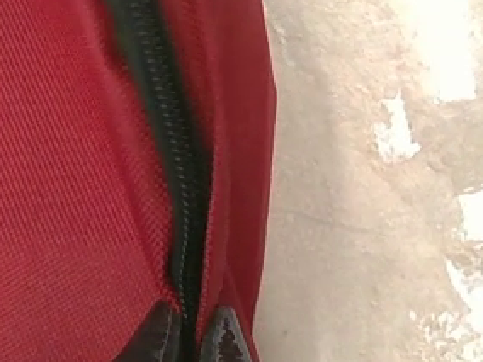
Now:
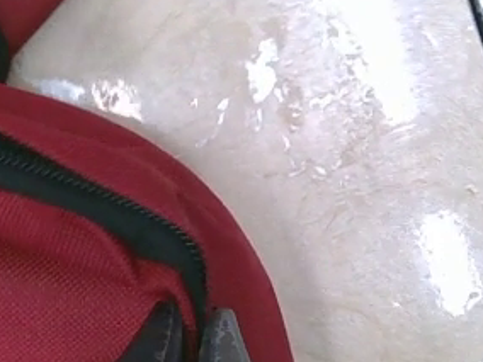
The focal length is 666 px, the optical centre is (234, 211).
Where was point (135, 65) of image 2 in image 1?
out of view
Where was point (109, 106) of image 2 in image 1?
out of view
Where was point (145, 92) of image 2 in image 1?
out of view
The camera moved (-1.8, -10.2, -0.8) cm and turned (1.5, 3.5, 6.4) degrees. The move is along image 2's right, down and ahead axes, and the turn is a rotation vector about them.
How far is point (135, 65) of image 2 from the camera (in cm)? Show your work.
Same point in image 1: out of view, so can't triangulate
Estimated depth ≈ 22.6 cm
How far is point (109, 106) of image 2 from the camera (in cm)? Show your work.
Same point in image 1: out of view, so can't triangulate
Estimated depth ≈ 22.8 cm
